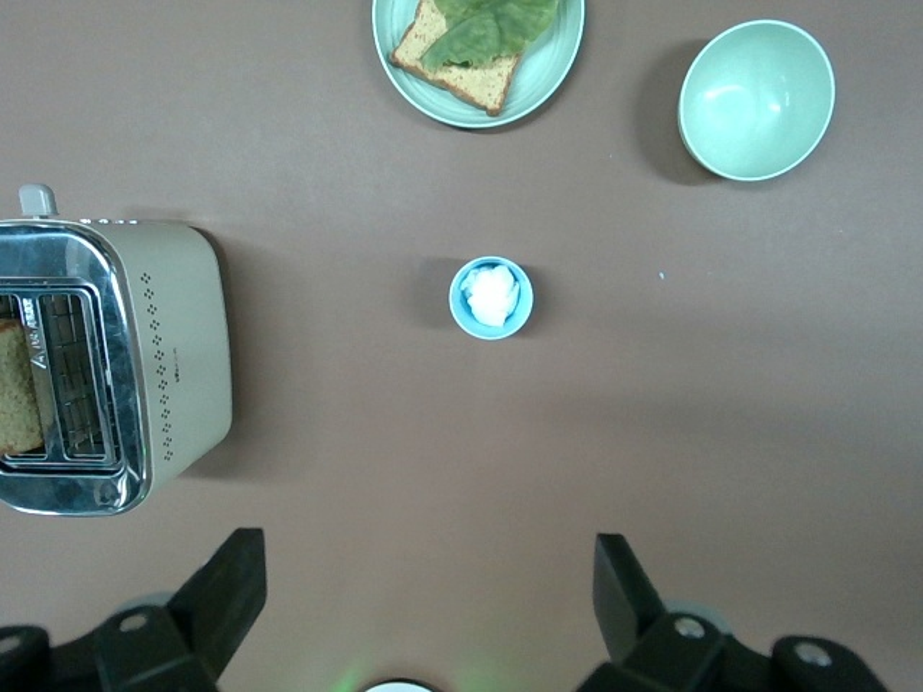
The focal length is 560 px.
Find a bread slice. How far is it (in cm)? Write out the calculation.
Position in the image: (18, 405)
Opposite edges: (21, 327), (21, 451)
Span in pixels = 451 - 327 = 124 px
Actual span ≈ 10.3 cm
Depth = focal length * actual span / span in pixels = 560 * 10.3 / 124 = 46.5 cm
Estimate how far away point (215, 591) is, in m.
0.12
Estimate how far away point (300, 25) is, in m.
0.55
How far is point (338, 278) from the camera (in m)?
0.60
